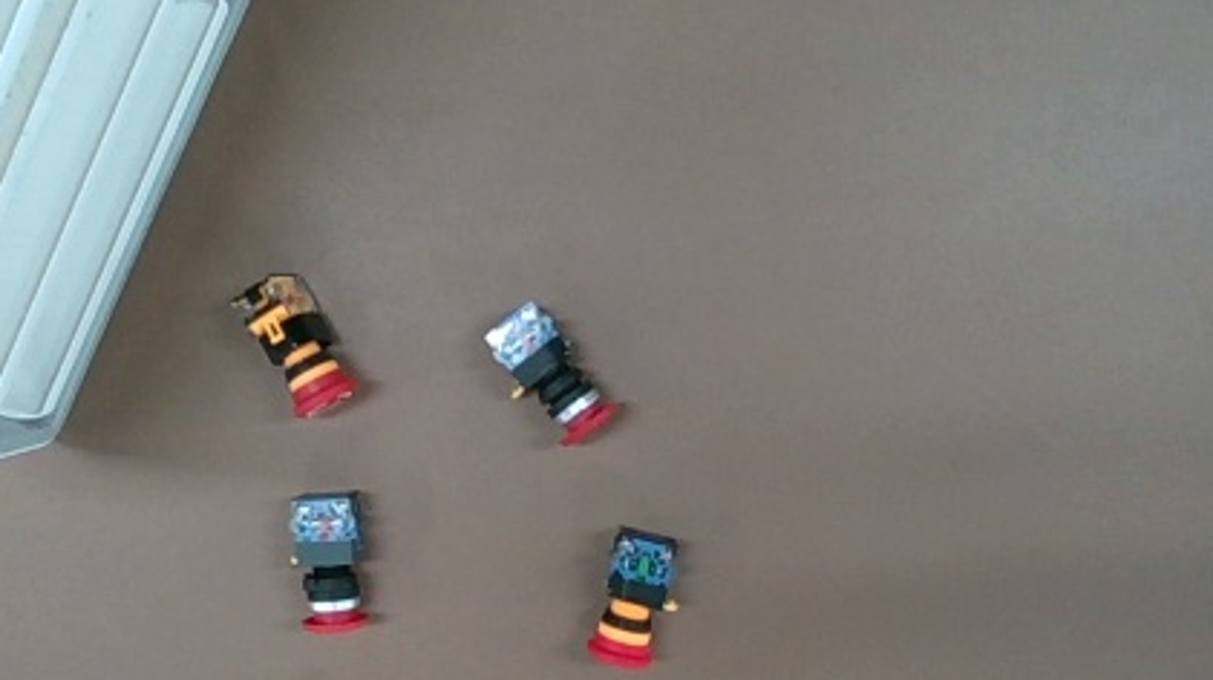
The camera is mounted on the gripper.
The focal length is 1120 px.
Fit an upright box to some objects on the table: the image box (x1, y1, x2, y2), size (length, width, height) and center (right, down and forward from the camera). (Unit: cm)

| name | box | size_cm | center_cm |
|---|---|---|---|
| small toy figure | [233, 274, 357, 418] | [7.7, 3.7, 3.1] | [-17.0, 0.2, 62.2] |
| small toy figure | [288, 493, 369, 634] | [7.9, 3.9, 2.4] | [-15.9, 12.7, 63.0] |

